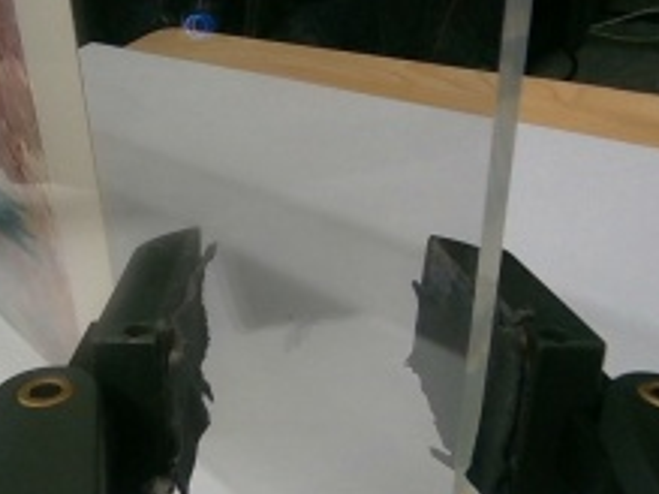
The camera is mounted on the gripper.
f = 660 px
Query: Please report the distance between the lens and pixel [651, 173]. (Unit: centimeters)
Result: 31.0 centimetres.
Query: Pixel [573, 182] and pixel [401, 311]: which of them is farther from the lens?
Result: Farther: pixel [573, 182]
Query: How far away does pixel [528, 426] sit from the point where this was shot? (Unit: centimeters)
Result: Roughly 7.8 centimetres.
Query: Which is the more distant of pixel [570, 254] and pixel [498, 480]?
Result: Pixel [570, 254] is further away.
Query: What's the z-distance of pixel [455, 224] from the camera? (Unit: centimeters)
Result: About 6.9 centimetres from the camera.
